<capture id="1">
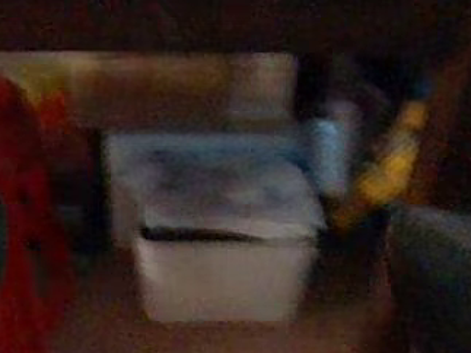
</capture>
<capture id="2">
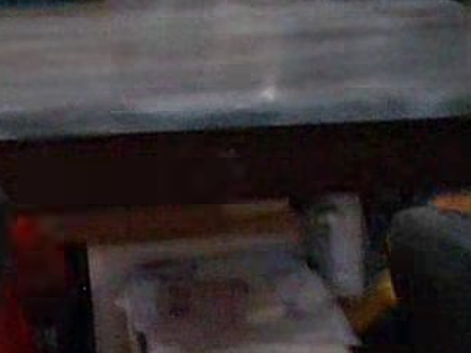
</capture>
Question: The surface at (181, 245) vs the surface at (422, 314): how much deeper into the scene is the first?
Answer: 89.1 centimeters.

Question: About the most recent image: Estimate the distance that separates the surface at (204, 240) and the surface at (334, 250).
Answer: 21.6 centimeters.

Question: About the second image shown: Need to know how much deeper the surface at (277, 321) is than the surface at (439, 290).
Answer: 79.9 centimeters.

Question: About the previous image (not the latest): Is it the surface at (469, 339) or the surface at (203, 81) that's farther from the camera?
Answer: The surface at (203, 81).

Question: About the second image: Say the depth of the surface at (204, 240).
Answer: 99.2 centimeters.

